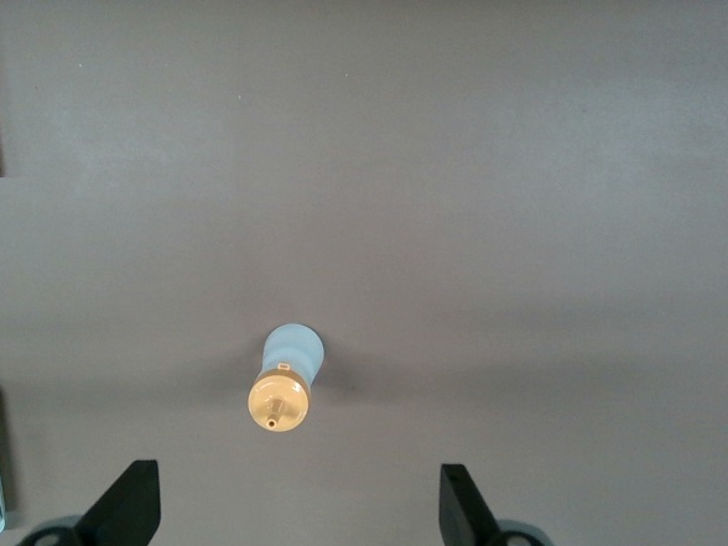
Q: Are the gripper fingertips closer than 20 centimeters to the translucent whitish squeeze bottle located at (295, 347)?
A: no
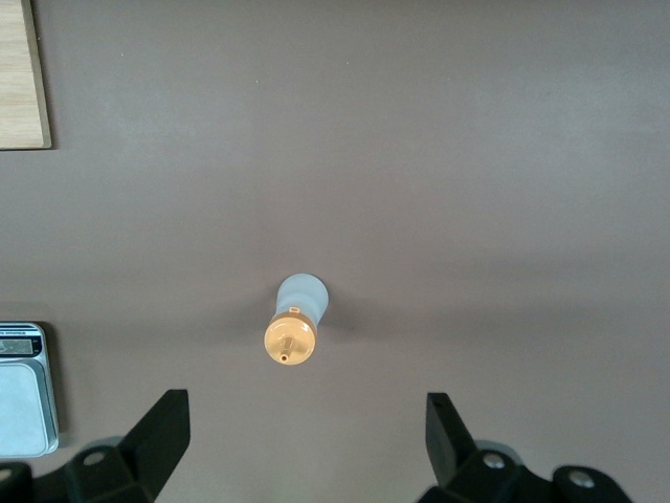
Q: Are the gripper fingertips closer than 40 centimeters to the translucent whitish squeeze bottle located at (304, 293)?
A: yes
